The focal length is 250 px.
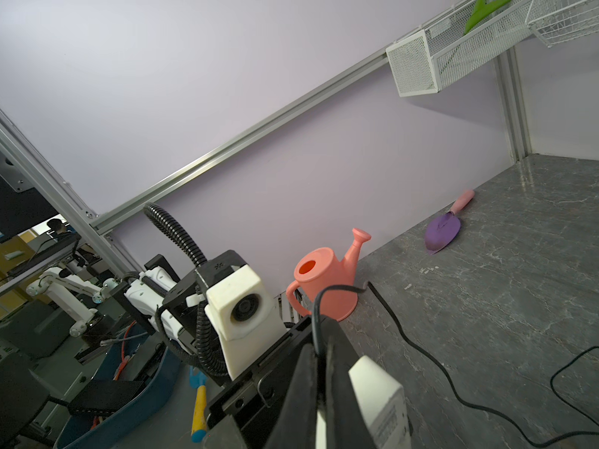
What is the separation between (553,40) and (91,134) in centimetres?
86.8

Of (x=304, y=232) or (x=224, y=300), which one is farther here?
(x=304, y=232)

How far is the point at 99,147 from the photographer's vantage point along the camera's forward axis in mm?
557

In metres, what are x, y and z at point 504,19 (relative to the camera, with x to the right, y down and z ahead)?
(0.368, -0.344, 0.411)

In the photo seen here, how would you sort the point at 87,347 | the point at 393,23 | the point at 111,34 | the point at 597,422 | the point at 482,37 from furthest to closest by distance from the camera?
the point at 87,347 → the point at 393,23 → the point at 111,34 → the point at 482,37 → the point at 597,422

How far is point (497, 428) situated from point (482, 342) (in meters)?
0.100

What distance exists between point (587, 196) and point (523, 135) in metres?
0.274

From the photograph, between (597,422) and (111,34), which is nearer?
(597,422)

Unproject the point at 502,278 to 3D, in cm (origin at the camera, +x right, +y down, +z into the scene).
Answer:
(34.0, 8.5, 39.7)

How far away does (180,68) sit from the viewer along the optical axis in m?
0.524

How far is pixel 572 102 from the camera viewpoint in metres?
0.494

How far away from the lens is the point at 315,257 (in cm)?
53.9

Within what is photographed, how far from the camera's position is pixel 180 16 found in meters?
0.496

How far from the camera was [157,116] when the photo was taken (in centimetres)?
54.8

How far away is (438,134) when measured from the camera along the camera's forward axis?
621 millimetres

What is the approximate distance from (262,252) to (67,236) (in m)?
0.543

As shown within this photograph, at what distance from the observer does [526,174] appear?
1.845 feet
